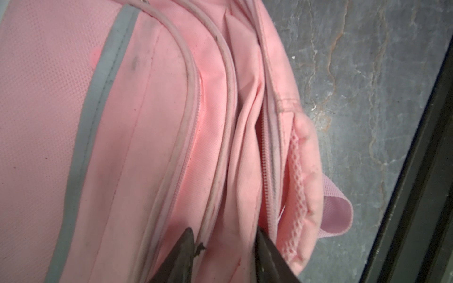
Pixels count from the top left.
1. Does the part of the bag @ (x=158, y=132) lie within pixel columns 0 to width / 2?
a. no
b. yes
b
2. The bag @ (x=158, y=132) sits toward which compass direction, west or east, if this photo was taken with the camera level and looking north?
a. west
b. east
a
